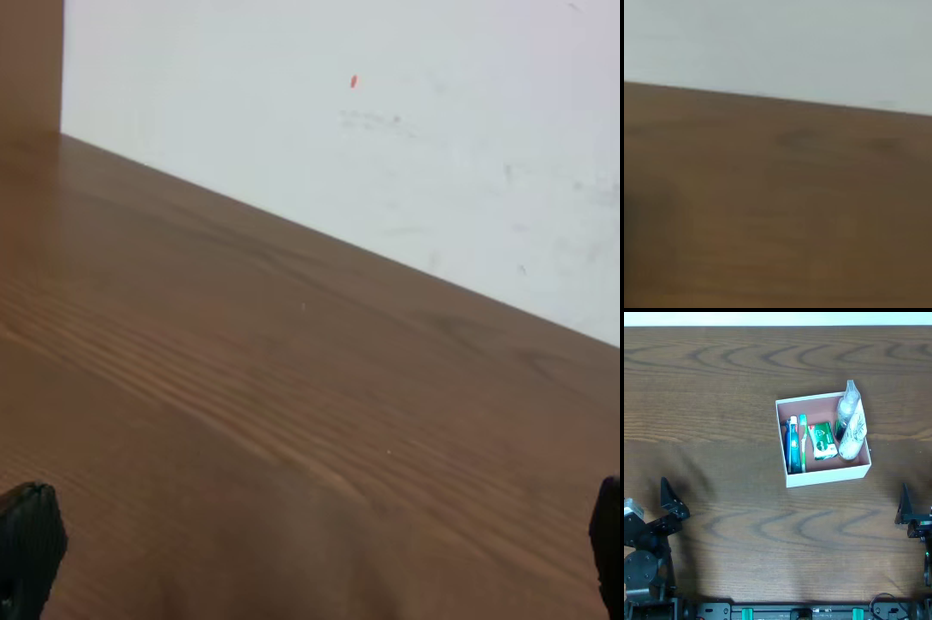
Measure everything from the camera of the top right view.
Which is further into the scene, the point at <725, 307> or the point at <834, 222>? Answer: point at <834, 222>
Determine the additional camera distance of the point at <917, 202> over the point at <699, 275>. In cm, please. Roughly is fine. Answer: 10
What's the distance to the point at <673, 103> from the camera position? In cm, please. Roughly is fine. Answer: 59
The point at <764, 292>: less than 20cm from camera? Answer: No
